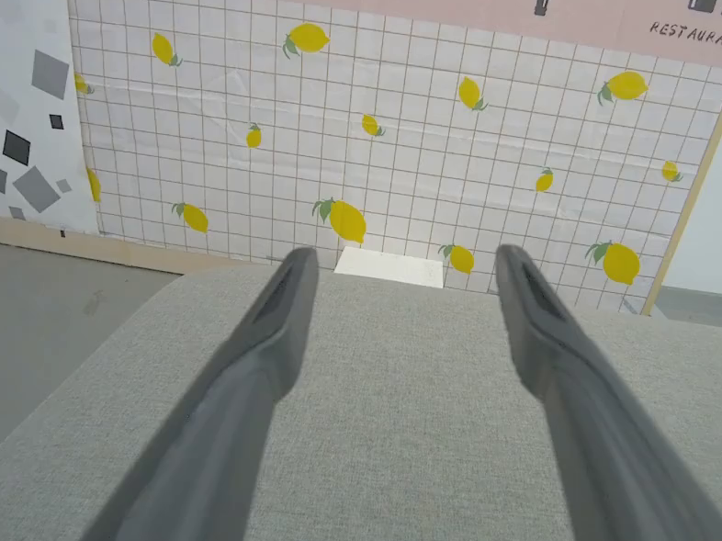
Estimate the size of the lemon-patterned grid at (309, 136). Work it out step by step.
Actual span ~ 126.6 cm
Edge pixels: (79, 105), (689, 188)
Apparent span = sqrt((689 - 79)**2 + (188 - 105)**2) = 616 px
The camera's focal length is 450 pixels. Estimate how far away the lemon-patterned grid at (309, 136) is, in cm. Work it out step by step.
Depth = focal length * actual span / apparent span = 450 * 126.6 / 616 = 92.5 cm
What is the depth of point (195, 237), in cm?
104.6
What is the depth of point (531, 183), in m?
0.921
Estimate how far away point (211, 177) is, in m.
0.981
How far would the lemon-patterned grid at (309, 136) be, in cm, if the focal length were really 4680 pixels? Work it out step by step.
Depth = focal length * actual span / apparent span = 4680 * 126.6 / 616 = 961.8 cm
